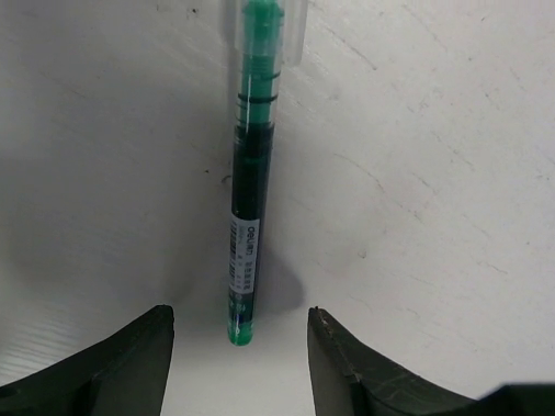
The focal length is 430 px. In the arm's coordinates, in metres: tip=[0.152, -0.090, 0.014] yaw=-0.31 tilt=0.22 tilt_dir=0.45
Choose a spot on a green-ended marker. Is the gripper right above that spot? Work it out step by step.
Green-ended marker: at (270, 26)
Spot straight below the gripper: (238, 316)
Offset right in the picture ≈ 0.009 m
Offset up in the picture ≈ 0.091 m
Picture right, in the arm's axes = (cos(yaw), sin(yaw)) = (cos(-0.31), sin(-0.31)) = (0.952, -0.305)
Picture up, in the arm's axes = (-sin(yaw), cos(yaw)) = (0.305, 0.952)
Move = offset right × picture right + offset up × picture up = 0.009 × (0.952, -0.305) + 0.091 × (0.305, 0.952) = (0.036, 0.084) m
New position = tip + move = (0.152, -0.090) + (0.036, 0.084) = (0.188, -0.006) m
Distance to move = √(0.036² + 0.084²) = 0.091 m
Lined up (within 0.02 m)? 0.091 ≥ 0.02, so no
